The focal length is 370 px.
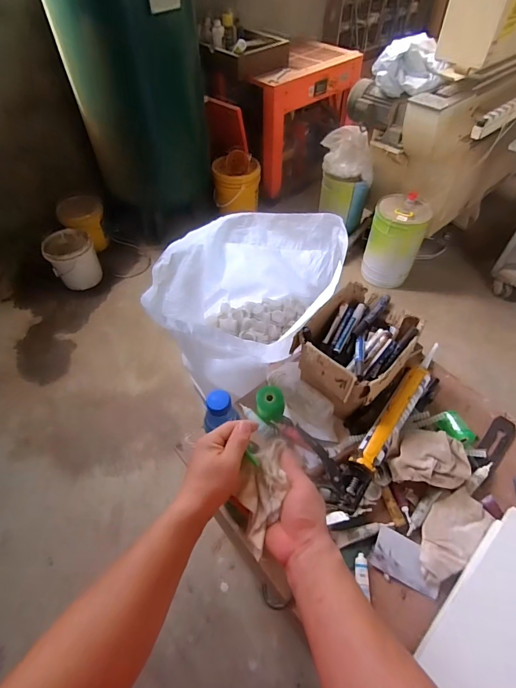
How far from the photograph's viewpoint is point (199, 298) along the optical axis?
96.8 centimetres

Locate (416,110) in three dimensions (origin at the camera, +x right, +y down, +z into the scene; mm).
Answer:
(745, -1098, 1732)

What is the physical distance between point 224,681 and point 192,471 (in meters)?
1.187

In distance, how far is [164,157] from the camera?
229.5cm

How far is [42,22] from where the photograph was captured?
1.937 m

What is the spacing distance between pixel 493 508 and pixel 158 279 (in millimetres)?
840

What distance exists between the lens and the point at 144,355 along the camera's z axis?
6.478 feet

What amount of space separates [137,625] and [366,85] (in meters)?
2.485

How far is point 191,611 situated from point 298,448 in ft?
3.224

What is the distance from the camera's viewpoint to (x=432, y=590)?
61.8cm

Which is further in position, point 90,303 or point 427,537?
point 90,303

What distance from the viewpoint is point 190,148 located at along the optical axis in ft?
7.785

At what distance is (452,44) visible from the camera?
1750mm

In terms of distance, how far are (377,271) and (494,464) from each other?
1.677 metres

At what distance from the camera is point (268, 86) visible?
2.346 meters

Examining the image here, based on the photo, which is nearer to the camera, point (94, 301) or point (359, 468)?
point (359, 468)

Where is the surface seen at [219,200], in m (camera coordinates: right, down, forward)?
(-0.276, -1.020, 2.621)

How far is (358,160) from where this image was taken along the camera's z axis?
225.1 centimetres

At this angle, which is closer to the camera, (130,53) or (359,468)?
(359,468)

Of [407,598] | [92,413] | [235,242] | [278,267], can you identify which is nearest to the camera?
[407,598]

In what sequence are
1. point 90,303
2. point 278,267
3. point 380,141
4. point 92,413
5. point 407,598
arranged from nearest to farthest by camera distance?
point 407,598
point 278,267
point 92,413
point 380,141
point 90,303

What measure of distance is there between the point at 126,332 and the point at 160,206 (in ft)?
3.129

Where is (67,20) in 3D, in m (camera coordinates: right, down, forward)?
(-0.872, -1.484, 1.687)
